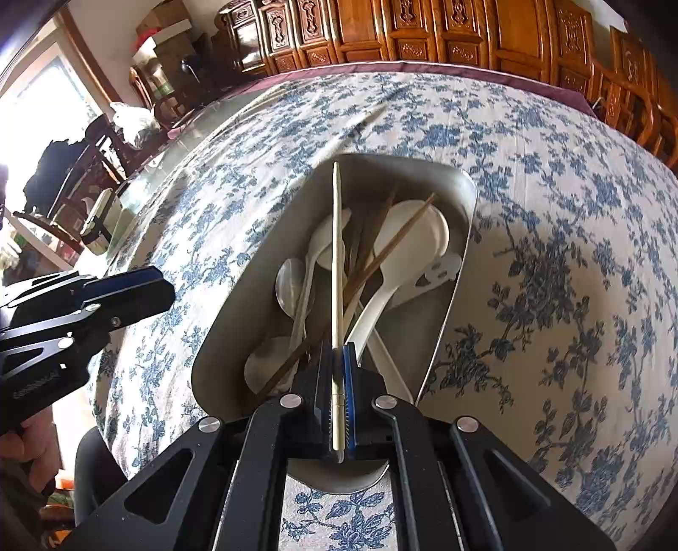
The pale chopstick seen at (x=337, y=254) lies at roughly 148 millimeters from the camera.
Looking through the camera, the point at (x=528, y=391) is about 126 millimeters away.
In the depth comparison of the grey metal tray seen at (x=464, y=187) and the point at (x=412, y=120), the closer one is the grey metal tray seen at (x=464, y=187).
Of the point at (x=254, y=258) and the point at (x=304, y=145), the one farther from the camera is the point at (x=304, y=145).
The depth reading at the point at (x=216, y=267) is 246 millimeters.
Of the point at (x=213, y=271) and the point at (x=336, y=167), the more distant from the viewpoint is the point at (x=213, y=271).
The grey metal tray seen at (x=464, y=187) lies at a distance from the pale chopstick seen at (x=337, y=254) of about 100 millimeters.
